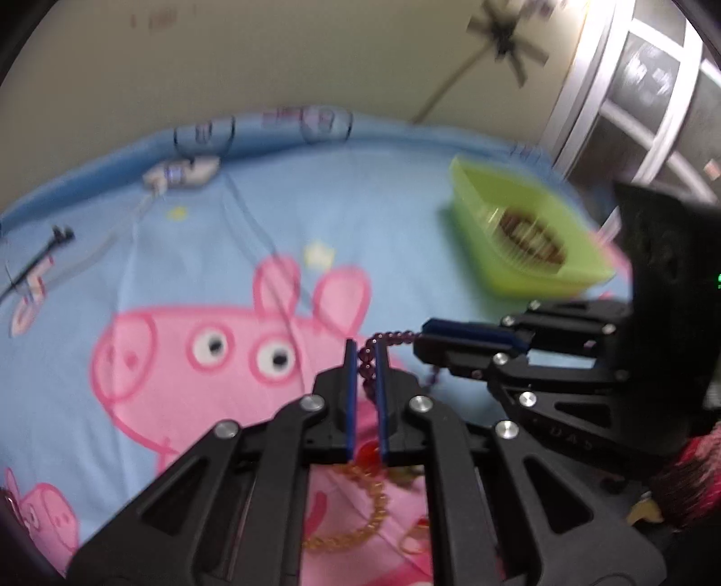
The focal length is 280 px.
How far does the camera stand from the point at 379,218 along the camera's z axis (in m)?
0.265

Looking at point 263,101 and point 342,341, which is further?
point 263,101

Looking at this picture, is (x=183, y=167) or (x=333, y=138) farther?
(x=333, y=138)

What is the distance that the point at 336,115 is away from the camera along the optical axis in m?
0.320

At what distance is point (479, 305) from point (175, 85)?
0.406 meters

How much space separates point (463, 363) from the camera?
0.125 meters

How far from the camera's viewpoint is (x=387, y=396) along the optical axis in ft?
0.271

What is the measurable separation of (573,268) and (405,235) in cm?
20.9

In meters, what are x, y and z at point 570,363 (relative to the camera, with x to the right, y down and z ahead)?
(0.185, 0.070, 0.192)

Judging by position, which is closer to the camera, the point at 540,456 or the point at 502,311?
the point at 540,456

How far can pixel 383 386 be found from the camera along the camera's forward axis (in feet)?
0.286

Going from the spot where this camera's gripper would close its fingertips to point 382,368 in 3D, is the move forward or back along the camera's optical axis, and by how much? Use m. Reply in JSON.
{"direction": "back", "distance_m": 0.033}

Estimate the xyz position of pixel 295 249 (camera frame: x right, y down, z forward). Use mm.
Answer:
(-55, -30, 218)

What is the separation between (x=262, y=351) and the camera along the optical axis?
160 mm

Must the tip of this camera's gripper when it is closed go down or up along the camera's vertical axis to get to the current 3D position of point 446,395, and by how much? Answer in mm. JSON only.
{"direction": "down", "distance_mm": 35}

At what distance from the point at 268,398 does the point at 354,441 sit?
9.2cm

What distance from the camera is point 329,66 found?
27.4 centimetres

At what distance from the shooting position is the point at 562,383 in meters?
0.089

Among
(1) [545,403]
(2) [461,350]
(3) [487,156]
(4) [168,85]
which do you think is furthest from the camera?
(3) [487,156]

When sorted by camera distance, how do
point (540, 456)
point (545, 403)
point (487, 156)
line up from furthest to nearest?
1. point (487, 156)
2. point (545, 403)
3. point (540, 456)

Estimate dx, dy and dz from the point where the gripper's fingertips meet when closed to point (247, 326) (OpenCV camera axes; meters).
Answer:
(-0.076, -0.008, 0.038)

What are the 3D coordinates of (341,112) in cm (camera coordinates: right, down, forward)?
(-3.1, -24.1, 33.2)

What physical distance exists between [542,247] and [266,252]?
0.998ft

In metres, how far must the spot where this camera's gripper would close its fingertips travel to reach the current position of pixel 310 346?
0.051

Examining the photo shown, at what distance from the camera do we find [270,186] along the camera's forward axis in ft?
0.883

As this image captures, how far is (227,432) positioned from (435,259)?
214 millimetres

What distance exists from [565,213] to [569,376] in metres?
0.286
